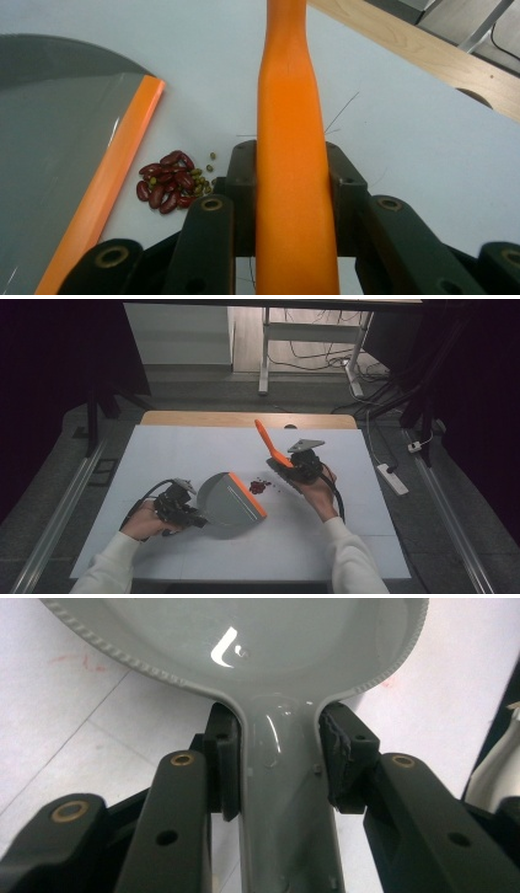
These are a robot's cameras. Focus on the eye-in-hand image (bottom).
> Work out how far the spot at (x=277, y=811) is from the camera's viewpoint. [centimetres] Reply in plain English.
Along the camera's viewing axis, the spot at (x=277, y=811) is 8.4cm out.
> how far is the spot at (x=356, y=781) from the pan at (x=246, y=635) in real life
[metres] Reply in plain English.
The estimated distance from the spot at (x=356, y=781) to the pan at (x=246, y=635) is 0.078m.
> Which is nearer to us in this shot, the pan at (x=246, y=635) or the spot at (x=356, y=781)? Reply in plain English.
When the pan at (x=246, y=635) and the spot at (x=356, y=781) are compared by distance to the camera, the closer is the spot at (x=356, y=781).
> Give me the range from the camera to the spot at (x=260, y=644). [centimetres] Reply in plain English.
The spot at (x=260, y=644) appears at a camera distance of 11.9cm.
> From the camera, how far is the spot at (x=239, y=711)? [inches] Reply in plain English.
Looking through the camera, the spot at (x=239, y=711) is about 3.6in away.
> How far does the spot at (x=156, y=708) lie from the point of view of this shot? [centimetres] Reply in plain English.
Measured from the camera, the spot at (x=156, y=708) is 12.3cm away.
